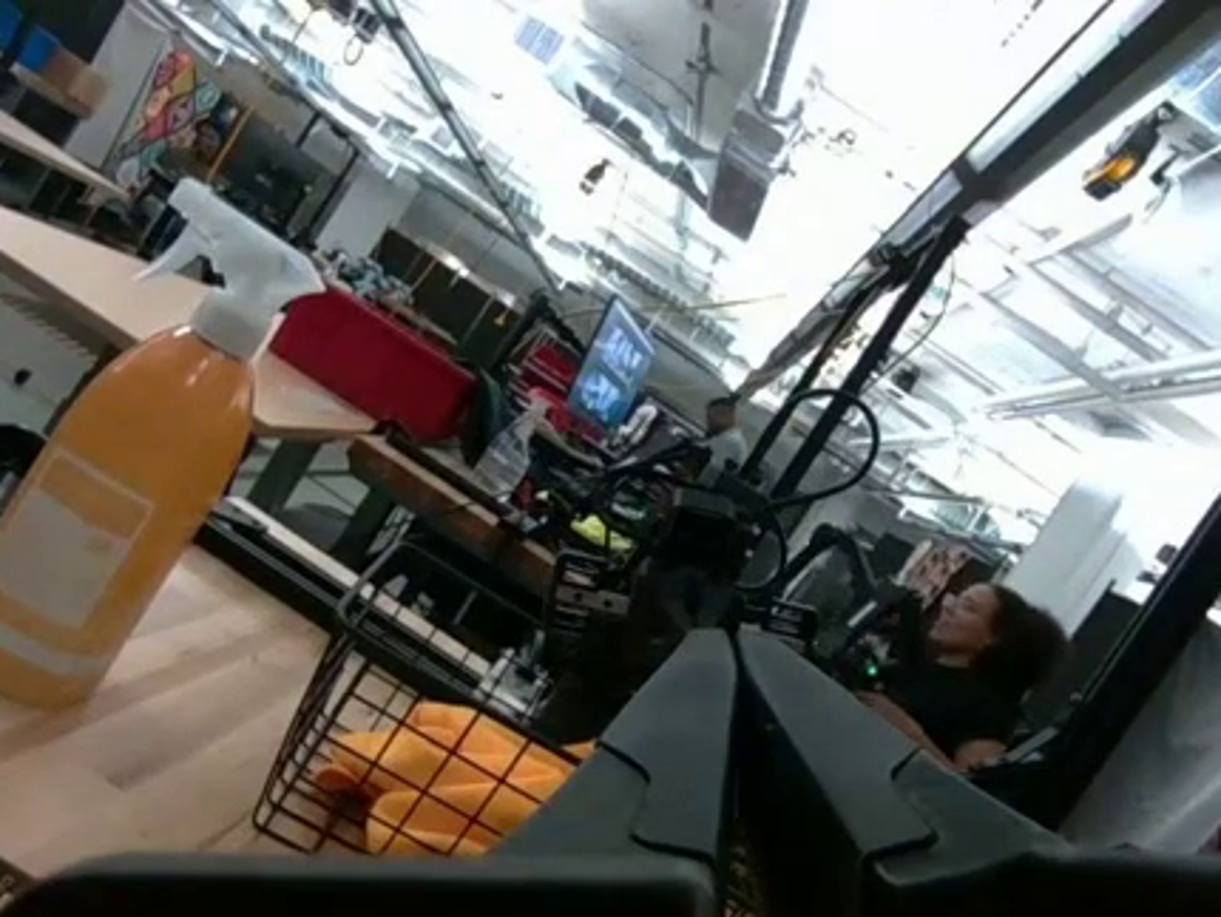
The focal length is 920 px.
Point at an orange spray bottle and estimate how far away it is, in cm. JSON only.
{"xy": [123, 486], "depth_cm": 43.8}
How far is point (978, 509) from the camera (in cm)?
482.9
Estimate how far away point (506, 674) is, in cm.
89.0
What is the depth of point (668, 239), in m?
5.030
